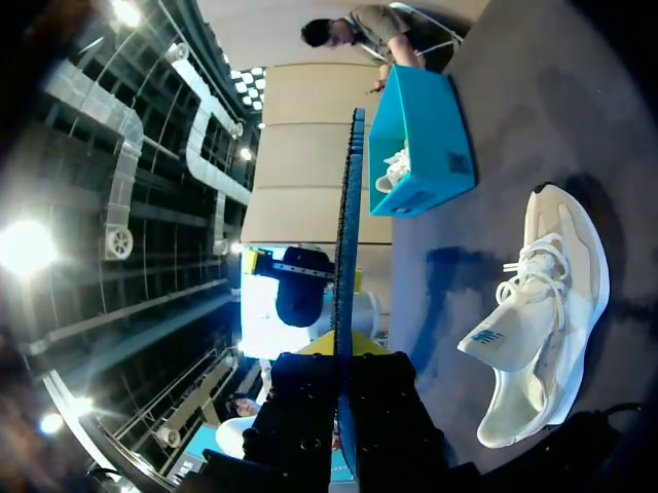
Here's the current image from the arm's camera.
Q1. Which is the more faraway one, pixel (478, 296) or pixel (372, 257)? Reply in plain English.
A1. Farther: pixel (372, 257)

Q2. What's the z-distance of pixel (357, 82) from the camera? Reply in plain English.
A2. Around 1.96m.

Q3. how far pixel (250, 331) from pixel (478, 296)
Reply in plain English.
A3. I'd say 1.89m.

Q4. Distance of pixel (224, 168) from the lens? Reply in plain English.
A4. That's 5.45m.

